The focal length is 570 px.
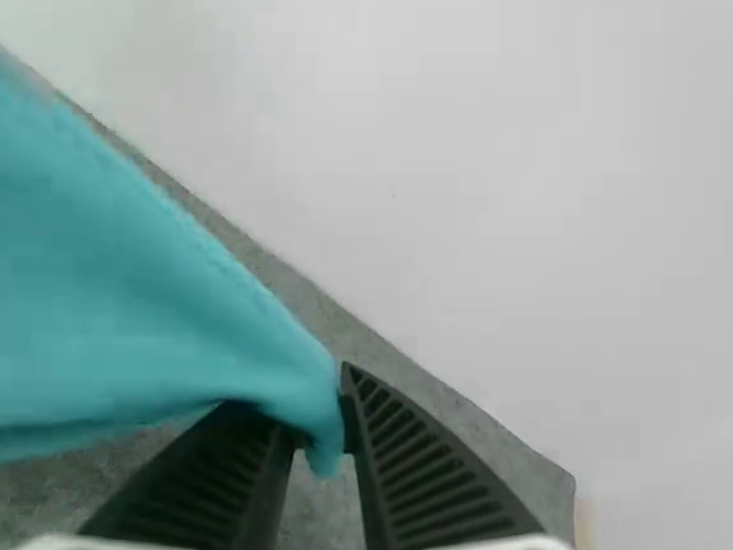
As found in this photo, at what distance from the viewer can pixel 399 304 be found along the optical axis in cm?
55.5

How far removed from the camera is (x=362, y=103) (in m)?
0.441

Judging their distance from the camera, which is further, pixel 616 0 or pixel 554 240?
pixel 554 240

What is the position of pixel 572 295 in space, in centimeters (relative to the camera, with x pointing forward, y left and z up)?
(50.8, -18.3, -1.8)

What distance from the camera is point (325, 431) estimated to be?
0.396ft

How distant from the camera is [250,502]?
89 mm

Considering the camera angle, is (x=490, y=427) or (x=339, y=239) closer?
(x=339, y=239)

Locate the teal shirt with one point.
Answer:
[92, 315]

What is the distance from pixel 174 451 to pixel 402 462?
38mm

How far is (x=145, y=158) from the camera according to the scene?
504 millimetres

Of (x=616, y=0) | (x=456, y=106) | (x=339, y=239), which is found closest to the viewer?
(x=616, y=0)

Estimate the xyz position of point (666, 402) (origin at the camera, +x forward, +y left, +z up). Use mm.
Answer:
(564, -295, -125)

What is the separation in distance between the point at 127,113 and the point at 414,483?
47.6 centimetres

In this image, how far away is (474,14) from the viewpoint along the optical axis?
1.278ft

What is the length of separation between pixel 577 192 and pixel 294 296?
25.9cm

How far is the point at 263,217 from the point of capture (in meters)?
0.522

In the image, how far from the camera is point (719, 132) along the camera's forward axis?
1.300ft

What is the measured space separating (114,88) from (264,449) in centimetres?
45.4
